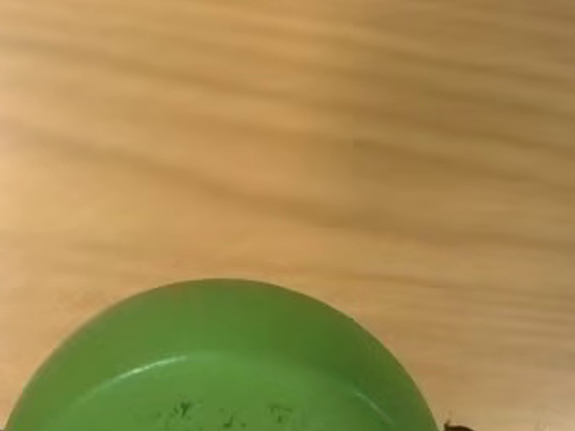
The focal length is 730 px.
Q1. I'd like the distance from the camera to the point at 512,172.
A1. 209 mm

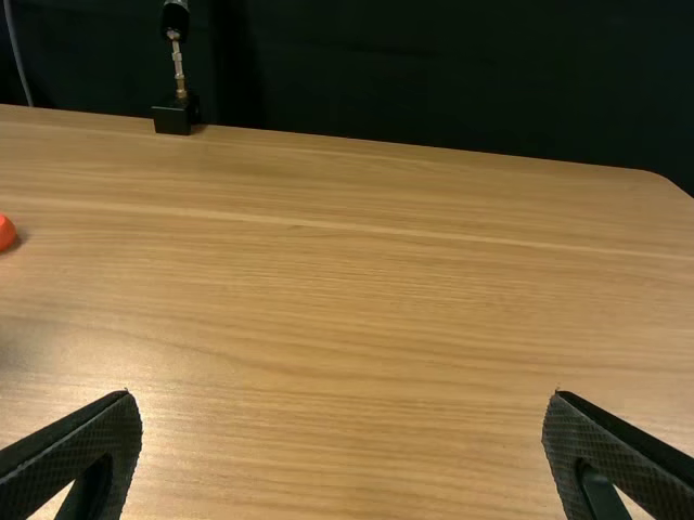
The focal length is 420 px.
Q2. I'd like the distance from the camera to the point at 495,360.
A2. 297 mm

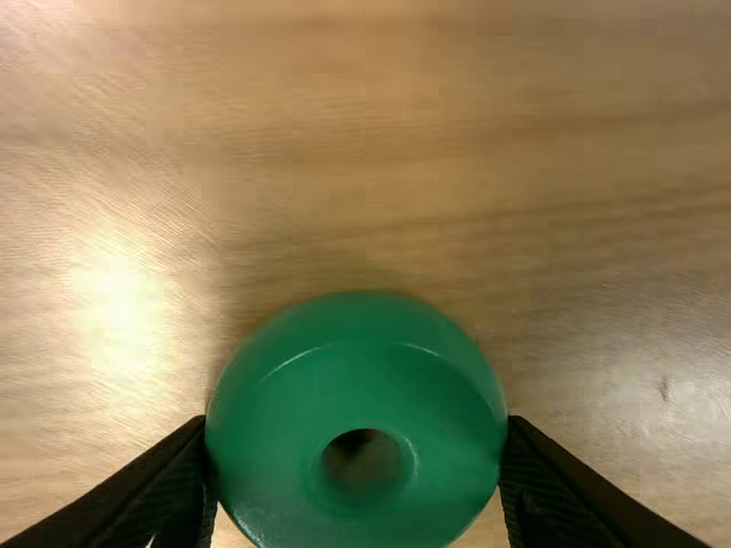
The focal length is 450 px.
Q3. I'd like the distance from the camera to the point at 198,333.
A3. 92 mm

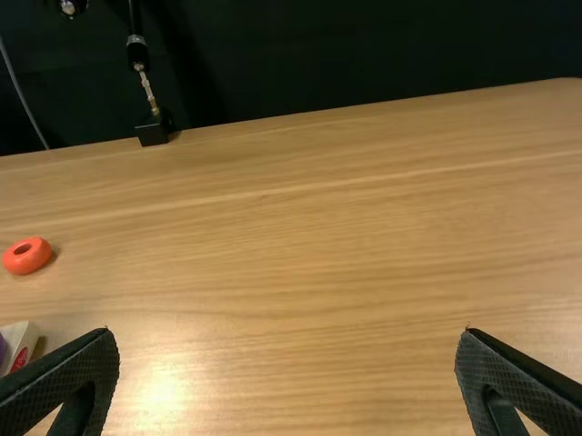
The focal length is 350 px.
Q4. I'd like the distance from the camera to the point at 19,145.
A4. 774 mm

